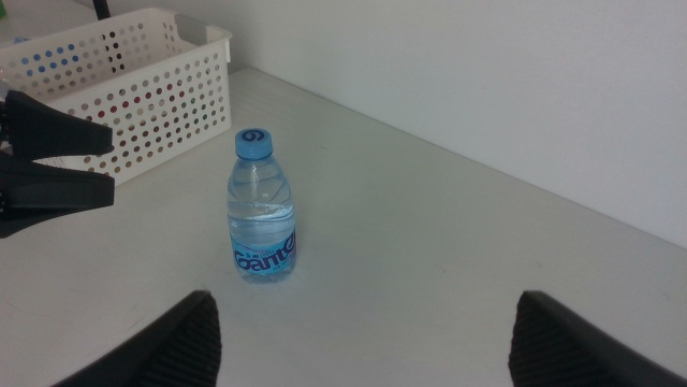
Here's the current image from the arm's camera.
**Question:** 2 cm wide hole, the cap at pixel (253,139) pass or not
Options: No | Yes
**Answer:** No

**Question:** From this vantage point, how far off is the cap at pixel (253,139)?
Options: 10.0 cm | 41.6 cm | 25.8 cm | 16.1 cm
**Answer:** 41.6 cm

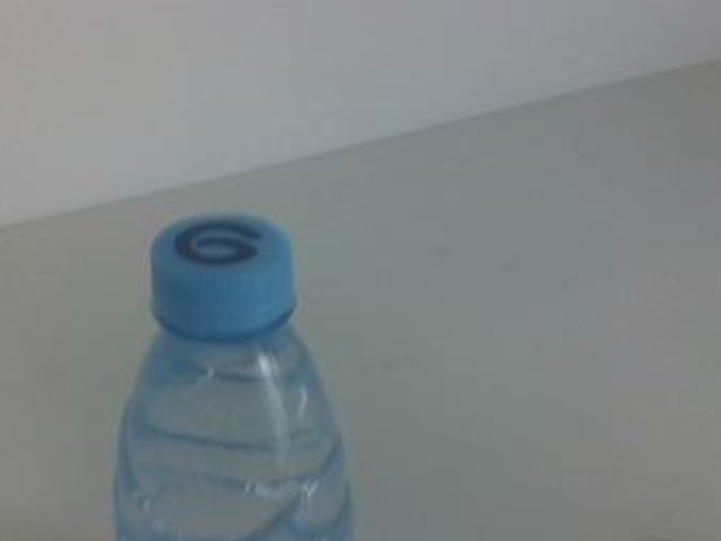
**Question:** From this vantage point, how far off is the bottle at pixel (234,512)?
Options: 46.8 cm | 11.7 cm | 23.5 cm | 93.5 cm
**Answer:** 23.5 cm

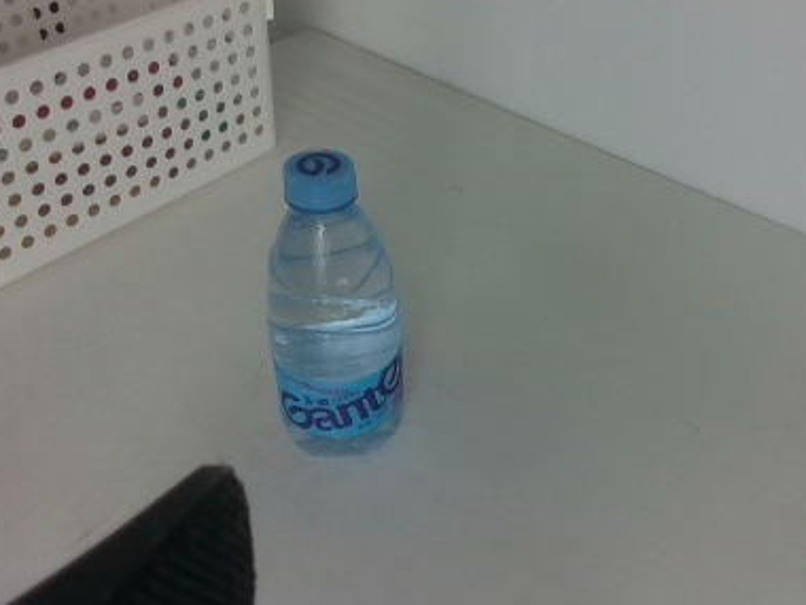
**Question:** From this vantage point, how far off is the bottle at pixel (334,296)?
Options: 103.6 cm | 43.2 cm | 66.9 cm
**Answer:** 43.2 cm

